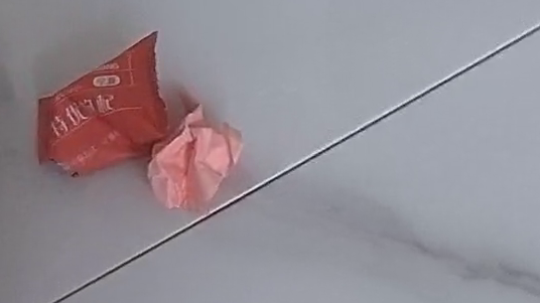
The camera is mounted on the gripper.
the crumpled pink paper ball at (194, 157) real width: 3 cm
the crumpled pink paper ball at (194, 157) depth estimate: 25 cm
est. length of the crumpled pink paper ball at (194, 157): 4 cm
